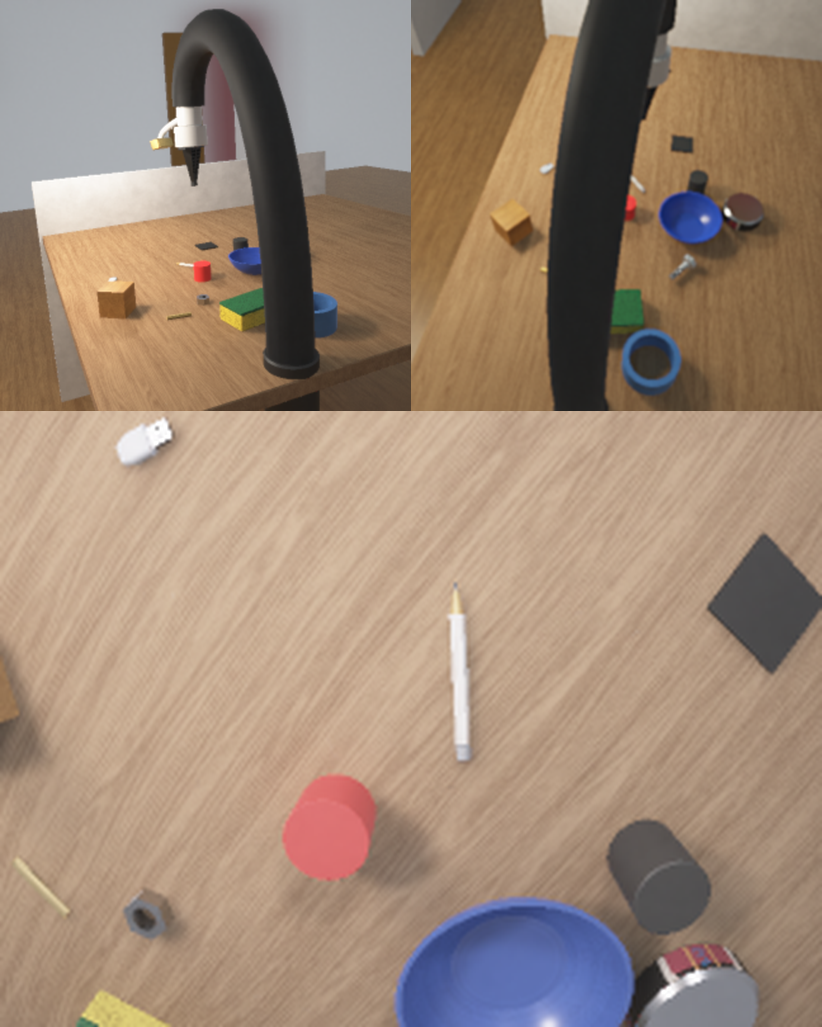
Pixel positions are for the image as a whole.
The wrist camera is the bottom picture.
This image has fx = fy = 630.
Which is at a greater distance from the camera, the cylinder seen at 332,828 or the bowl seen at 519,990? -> bowl
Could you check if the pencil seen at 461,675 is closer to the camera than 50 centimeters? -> yes
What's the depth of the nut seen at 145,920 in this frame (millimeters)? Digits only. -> 347
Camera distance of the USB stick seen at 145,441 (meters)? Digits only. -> 0.281
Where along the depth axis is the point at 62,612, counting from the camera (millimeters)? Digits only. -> 311
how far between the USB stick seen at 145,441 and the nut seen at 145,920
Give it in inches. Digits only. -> 10.8
